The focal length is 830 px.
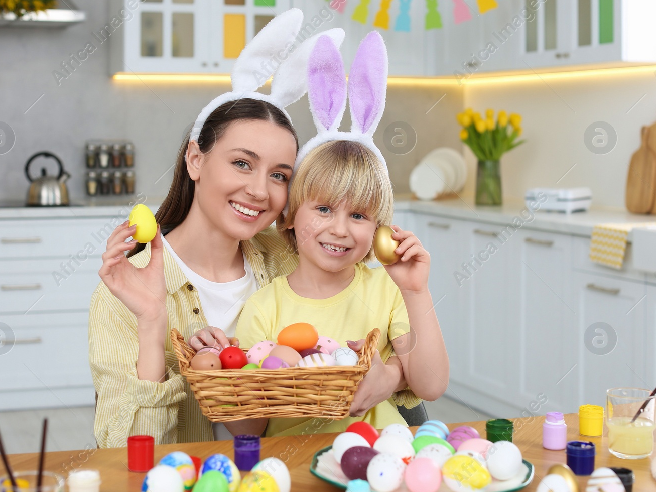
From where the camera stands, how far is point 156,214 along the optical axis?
5.97 feet

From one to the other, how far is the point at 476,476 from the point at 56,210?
2999 millimetres

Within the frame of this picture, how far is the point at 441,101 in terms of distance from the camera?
4799 mm

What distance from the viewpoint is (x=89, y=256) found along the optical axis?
3.67m

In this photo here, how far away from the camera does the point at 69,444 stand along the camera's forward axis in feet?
10.5

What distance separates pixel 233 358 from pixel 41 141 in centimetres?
322

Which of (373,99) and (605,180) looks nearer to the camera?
(373,99)

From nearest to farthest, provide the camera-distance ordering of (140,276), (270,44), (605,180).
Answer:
(140,276)
(270,44)
(605,180)

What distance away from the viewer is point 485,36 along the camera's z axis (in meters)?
3.99

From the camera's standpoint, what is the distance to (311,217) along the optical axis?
162 centimetres

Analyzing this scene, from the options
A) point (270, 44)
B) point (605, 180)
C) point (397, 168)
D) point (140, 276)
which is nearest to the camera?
point (140, 276)

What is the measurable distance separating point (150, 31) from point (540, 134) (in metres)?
1.97

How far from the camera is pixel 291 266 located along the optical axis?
74.7 inches

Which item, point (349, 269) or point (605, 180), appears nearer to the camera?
point (349, 269)

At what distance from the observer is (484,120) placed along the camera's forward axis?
4.07 m

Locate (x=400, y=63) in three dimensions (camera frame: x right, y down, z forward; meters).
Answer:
(0.38, -0.96, 4.36)

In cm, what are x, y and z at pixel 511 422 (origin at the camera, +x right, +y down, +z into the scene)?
(27, 26, 125)

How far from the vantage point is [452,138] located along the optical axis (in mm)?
4843

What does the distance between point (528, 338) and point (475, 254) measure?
0.46 metres

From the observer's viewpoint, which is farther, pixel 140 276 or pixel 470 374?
pixel 470 374

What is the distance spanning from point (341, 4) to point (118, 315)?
2939 millimetres

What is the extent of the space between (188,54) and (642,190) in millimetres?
2146

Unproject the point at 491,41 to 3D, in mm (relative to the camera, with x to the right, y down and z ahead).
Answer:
(778, -974, 3970)
